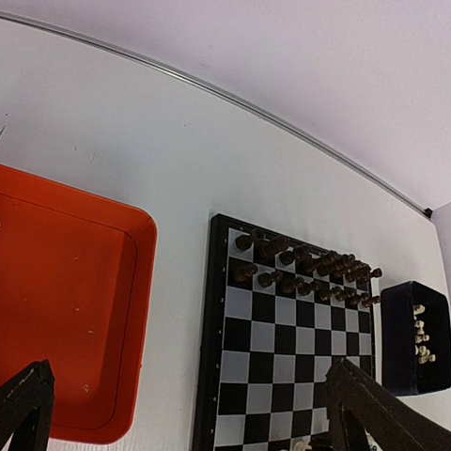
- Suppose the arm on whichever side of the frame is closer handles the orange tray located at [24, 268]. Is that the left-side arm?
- yes
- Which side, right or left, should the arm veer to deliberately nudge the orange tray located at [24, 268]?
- left
